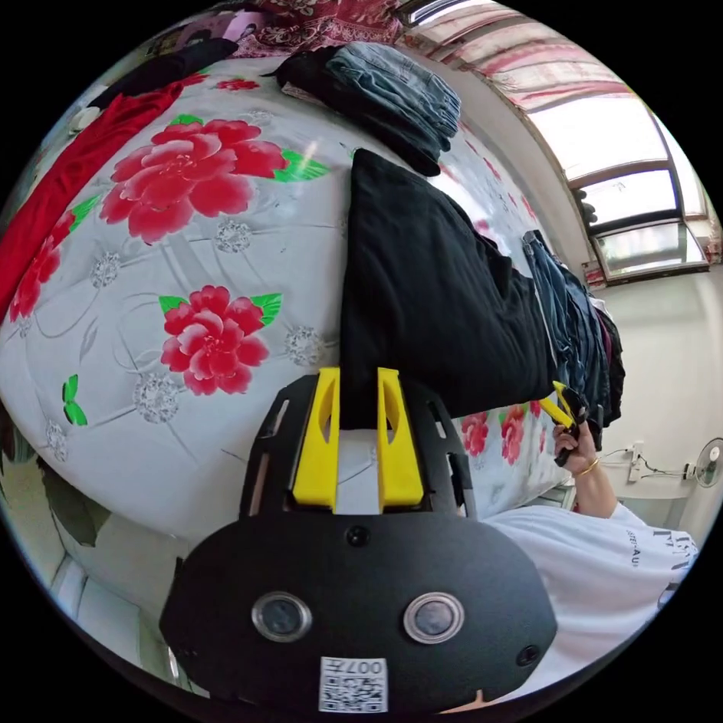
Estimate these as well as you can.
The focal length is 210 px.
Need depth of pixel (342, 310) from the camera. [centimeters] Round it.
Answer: 18
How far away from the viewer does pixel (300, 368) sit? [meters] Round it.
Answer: 0.17
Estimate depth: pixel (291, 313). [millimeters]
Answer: 173
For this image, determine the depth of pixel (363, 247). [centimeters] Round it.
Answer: 19
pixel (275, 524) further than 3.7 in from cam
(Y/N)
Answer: N
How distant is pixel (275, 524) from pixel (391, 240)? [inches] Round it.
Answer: 9
